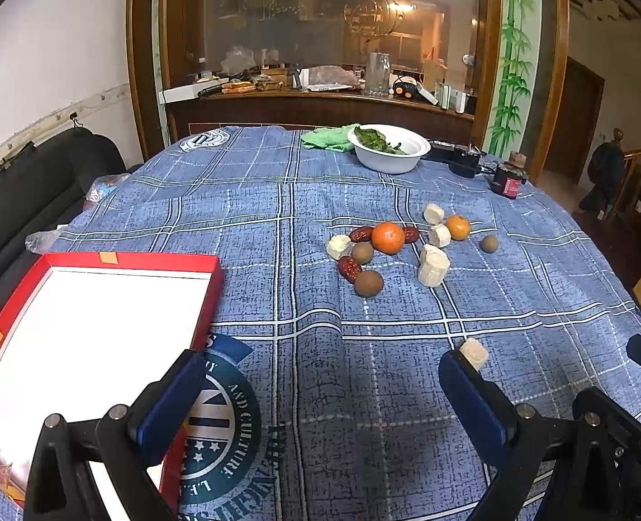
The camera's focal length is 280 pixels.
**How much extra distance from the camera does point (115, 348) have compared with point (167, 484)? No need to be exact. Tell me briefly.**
7 cm.

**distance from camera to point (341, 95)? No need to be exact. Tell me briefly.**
Estimated at 70 cm.

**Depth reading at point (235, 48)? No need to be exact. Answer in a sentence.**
Point (235, 48) sits about 86 cm away.

